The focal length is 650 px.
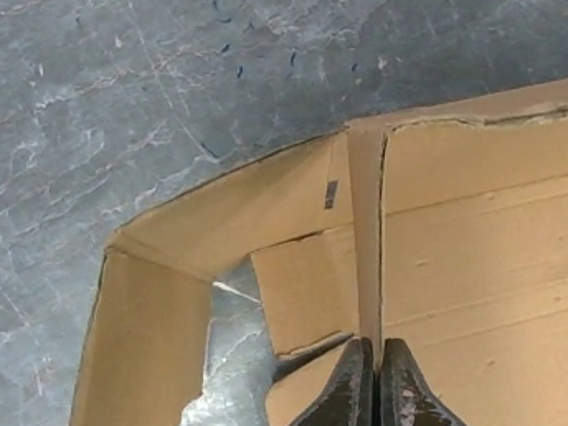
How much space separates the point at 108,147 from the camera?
0.342 meters

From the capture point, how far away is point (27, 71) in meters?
0.341

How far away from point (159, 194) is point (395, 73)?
0.451ft

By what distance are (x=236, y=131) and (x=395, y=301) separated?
121 mm

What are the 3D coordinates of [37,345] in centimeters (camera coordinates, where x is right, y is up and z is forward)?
(-12.5, -6.9, 34.5)

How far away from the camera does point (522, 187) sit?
33.9cm

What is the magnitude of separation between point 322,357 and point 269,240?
0.070m

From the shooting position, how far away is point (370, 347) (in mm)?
132

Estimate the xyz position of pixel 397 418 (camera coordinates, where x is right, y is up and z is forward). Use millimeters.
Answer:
(17, -31, 92)

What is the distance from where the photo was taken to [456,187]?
31.5 cm

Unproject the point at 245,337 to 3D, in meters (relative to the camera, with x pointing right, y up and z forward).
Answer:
(-0.020, -0.066, 0.345)

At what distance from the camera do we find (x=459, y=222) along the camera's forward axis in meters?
0.339

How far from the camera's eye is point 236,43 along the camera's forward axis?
34.1cm

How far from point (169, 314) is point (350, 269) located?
94 millimetres

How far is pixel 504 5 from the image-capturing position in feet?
1.120

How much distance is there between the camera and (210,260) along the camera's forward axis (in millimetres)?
328

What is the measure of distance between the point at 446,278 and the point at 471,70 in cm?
11.3

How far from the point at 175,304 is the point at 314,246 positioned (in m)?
0.075
